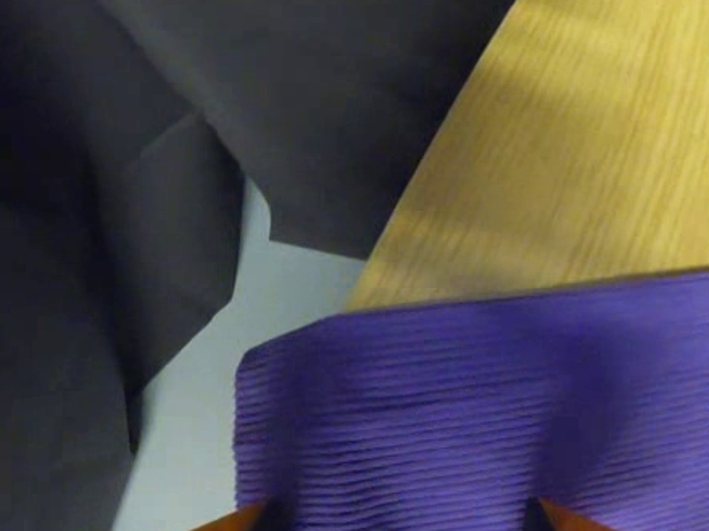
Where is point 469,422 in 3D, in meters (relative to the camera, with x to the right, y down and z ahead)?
(0.033, 0.052, 0.140)

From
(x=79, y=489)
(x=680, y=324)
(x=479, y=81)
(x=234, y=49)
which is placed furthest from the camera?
(x=79, y=489)

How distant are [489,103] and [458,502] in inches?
5.79

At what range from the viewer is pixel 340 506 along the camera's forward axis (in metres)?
0.137

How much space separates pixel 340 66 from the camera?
50.6cm

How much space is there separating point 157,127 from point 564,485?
2.027 feet

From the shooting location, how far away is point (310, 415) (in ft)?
0.474

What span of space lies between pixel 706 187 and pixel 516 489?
13.7 centimetres

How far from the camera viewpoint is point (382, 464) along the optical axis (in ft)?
0.455

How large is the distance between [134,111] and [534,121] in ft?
1.708

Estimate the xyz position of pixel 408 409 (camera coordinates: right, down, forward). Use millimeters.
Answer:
(15, 47, 143)

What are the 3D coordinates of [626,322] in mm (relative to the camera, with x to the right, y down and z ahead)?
(84, 19, 143)

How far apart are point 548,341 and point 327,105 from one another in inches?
19.19

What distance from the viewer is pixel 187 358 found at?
3.141 ft

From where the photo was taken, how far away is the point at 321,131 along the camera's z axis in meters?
0.603

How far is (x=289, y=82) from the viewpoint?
0.530 m

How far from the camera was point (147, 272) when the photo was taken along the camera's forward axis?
2.408ft

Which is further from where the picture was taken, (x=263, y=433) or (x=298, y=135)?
(x=298, y=135)

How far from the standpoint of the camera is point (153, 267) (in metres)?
0.739

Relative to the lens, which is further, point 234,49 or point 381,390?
point 234,49

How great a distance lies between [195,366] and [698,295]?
3.092 ft

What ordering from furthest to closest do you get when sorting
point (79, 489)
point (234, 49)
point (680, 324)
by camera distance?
point (79, 489)
point (234, 49)
point (680, 324)

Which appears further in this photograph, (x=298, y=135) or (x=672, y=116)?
(x=298, y=135)
